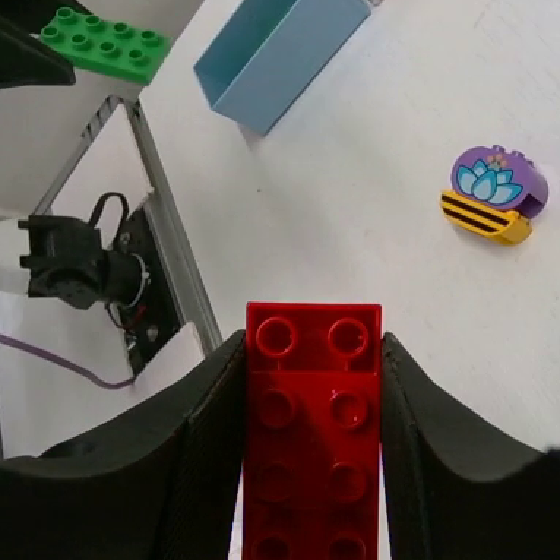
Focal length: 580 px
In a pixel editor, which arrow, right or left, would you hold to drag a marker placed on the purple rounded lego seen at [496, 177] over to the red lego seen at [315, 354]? left
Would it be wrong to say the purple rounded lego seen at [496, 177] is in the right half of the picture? no
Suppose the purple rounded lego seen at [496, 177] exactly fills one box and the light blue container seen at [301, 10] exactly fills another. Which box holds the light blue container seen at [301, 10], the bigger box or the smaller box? the bigger box
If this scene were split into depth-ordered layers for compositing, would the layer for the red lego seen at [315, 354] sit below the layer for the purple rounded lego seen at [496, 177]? no
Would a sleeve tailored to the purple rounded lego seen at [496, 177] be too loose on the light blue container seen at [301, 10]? no
